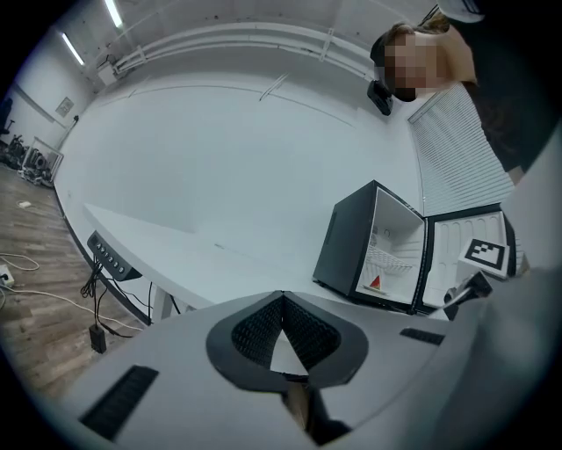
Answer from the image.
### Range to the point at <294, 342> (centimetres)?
About 8.1 centimetres.

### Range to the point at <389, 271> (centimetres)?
About 60.7 centimetres.

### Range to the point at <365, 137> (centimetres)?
About 100.0 centimetres.

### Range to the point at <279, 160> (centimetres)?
About 85.4 centimetres.

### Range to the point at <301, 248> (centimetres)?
About 75.2 centimetres.

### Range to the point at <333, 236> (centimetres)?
About 67.0 centimetres.

